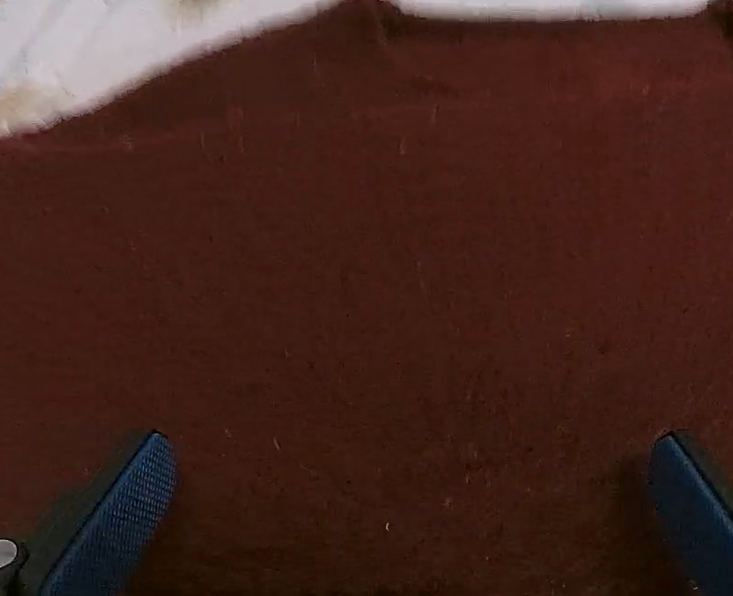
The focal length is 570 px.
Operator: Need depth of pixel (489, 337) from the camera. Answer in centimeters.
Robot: 13.4 centimeters
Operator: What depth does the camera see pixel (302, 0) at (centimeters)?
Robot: 21.3 centimeters
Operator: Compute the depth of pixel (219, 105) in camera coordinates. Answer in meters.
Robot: 0.173 meters
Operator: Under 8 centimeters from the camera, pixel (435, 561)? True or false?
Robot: false
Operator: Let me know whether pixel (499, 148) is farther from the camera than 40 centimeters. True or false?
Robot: false
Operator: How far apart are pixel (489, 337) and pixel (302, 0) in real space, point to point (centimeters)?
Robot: 16.6 centimeters
